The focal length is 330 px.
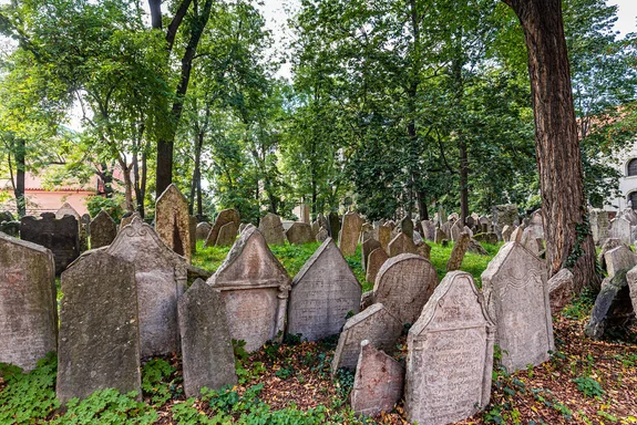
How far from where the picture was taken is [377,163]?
1115cm

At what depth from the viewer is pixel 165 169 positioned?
10986 mm

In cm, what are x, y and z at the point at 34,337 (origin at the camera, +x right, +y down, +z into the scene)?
(-266, 117, 313)

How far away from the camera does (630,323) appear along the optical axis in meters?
4.54

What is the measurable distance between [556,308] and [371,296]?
3.15m

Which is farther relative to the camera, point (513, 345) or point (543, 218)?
point (543, 218)

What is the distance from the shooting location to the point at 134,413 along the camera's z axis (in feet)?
9.04

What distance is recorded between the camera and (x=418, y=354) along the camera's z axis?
112 inches

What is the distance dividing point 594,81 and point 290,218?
59.1 ft

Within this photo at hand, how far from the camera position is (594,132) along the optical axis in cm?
1517

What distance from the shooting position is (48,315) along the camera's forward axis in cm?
317

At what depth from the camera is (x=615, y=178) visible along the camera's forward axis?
1672 cm

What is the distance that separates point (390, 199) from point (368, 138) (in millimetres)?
2202

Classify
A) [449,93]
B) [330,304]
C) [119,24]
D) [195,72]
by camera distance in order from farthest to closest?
[195,72]
[449,93]
[119,24]
[330,304]

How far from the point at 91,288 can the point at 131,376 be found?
2.81ft

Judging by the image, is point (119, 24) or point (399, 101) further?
point (399, 101)

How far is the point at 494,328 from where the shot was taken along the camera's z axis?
10.3 feet

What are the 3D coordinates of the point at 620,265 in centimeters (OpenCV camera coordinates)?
(487, 85, 538)

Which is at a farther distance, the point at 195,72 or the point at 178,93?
the point at 195,72

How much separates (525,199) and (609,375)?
2081 cm

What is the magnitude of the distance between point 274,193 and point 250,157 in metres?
3.47

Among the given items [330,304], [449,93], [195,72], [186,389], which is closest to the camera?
[186,389]

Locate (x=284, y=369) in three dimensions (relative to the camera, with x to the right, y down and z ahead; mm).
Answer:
(-369, 1682, 3581)
